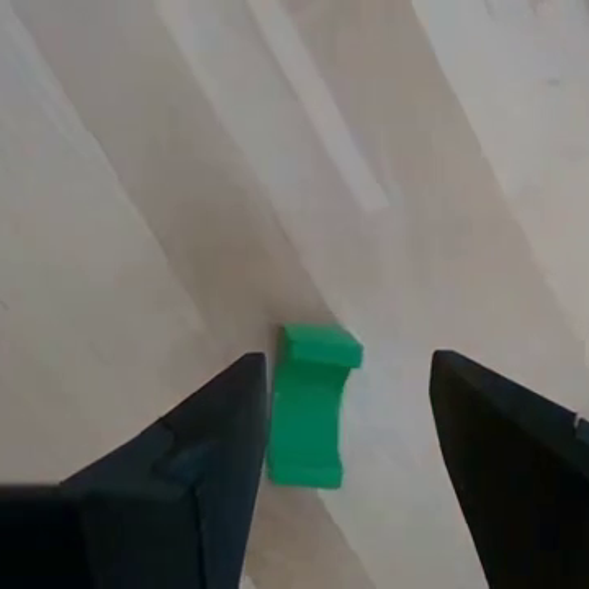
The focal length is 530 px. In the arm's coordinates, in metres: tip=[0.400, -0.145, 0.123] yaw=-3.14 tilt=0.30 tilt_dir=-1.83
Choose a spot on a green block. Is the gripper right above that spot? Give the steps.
Green block: pixel (321, 350)
Where the gripper would land: (296, 319)
Offset right in the picture ≈ 0.008 m
Offset up in the picture ≈ -0.010 m
Picture right, in the arm's axes = (cos(yaw), sin(yaw)) = (cos(-3.14), sin(-3.14)) = (-1.000, -0.002)
Picture up, in the arm's axes = (-sin(yaw), cos(yaw)) = (0.002, -1.000)
Move = offset right * picture right + offset up * picture up = 0.008 * (-1.000, -0.002) + (-0.010) * (0.002, -1.000) = (-0.008, 0.010) m
Target = tip + move = (0.400, -0.145) + (-0.008, 0.010) = (0.392, -0.135) m
Length of the move = sqrt((-0.008)^2 + 0.010^2) = 0.013 m
Lined up (within 0.02 m)? 0.013 < 0.02, so yes
